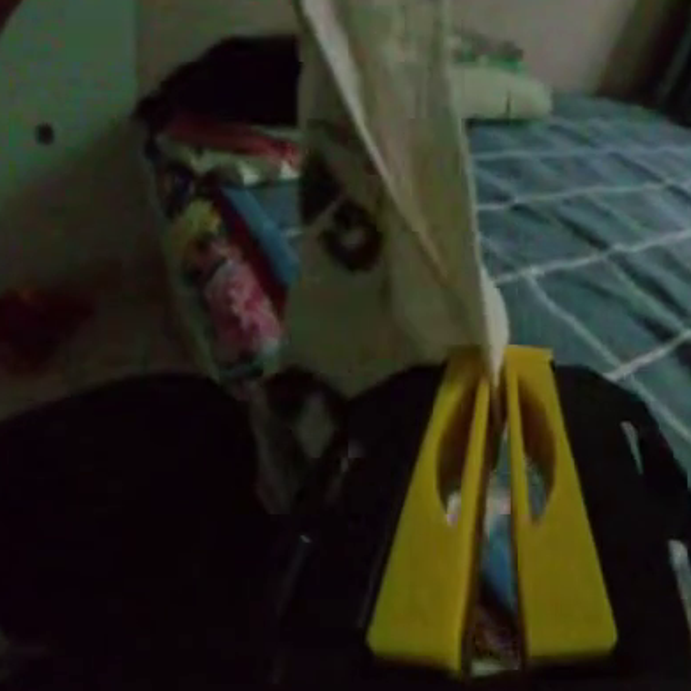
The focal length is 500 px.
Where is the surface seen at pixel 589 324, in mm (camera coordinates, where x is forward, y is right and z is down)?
(591, 312, -30)

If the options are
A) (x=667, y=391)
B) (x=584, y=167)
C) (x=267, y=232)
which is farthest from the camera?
(x=584, y=167)

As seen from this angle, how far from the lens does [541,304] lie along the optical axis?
0.614m

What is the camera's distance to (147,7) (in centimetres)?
106.1

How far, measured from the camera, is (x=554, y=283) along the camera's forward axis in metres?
0.650

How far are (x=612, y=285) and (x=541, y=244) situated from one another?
13.0 centimetres

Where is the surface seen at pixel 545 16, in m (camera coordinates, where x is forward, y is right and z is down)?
(1.437, 0.611, -1.167)

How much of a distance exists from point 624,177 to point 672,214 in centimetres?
17.4

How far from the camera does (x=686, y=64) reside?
5.011ft

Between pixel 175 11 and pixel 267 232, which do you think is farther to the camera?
pixel 175 11

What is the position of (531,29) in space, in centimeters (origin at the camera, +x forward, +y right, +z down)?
(145.6, 56.4, -111.2)

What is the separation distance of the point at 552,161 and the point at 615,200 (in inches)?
7.83

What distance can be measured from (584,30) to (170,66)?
1434mm

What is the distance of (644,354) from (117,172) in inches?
53.26

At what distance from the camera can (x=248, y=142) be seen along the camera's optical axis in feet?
2.679

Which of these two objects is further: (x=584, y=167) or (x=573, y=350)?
(x=584, y=167)

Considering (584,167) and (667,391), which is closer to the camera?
(667,391)

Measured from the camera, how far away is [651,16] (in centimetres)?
154.1

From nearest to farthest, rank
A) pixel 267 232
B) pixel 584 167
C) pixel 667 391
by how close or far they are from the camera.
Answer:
pixel 667 391 → pixel 267 232 → pixel 584 167

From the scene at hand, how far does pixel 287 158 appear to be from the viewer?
803mm

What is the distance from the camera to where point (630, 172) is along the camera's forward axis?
102.3cm

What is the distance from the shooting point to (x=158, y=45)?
3.727 feet

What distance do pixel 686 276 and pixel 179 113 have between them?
0.940m
